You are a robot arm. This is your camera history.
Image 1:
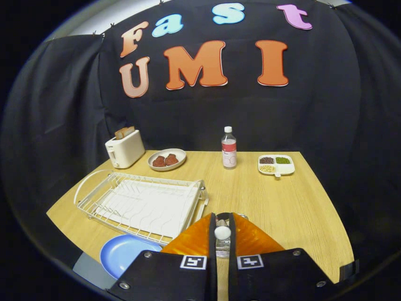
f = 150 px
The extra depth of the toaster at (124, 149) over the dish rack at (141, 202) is 22.3 centimeters.
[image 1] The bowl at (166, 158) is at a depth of 73.8 centimeters.
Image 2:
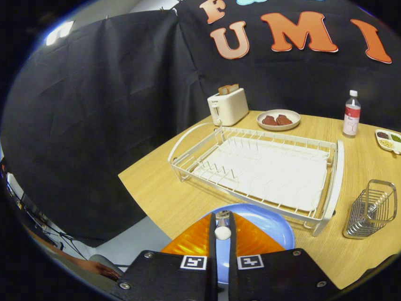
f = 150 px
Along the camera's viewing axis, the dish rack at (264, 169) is 37.5 centimeters out.
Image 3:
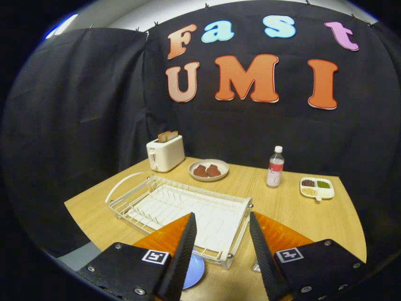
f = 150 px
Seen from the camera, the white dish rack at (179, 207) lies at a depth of 48.7 centimeters.
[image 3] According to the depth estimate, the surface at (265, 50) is 54.9 centimeters from the camera.
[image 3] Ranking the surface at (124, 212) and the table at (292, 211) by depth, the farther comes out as the surface at (124, 212).
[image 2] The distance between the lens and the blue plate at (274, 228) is 21.5 centimeters.
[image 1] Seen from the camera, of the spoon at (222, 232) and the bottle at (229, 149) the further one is the bottle.
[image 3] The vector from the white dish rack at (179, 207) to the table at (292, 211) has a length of 37.5 centimeters.
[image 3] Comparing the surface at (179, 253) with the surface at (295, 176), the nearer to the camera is the surface at (179, 253).
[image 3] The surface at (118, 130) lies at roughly 103.5 centimeters from the camera.
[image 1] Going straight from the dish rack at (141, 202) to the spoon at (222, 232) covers 44.8 centimeters.
